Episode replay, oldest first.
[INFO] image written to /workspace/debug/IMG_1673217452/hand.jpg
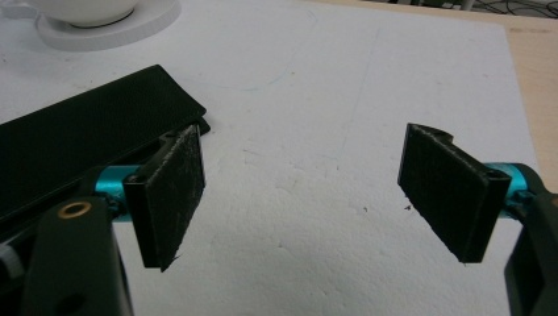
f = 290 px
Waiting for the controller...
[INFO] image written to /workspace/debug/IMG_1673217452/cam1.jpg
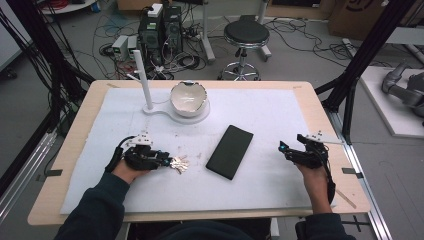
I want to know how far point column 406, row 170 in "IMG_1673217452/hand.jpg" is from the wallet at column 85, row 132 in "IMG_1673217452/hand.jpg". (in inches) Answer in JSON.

{"value_in": 8.0}

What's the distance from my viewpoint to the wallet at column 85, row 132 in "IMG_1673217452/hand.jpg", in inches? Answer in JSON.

{"value_in": 7.7}

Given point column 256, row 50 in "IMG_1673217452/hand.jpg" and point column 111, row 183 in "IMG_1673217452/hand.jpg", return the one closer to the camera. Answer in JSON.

{"value": "point column 111, row 183 in \"IMG_1673217452/hand.jpg\""}

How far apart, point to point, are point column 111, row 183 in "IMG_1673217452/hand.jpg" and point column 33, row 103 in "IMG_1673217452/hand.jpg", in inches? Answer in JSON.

{"value_in": 9.8}

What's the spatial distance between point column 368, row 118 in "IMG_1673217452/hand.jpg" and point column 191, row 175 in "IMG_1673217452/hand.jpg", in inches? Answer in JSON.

{"value_in": 6.2}

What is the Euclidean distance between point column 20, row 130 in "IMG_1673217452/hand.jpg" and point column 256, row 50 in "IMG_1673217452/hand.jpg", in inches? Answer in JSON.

{"value_in": 8.2}

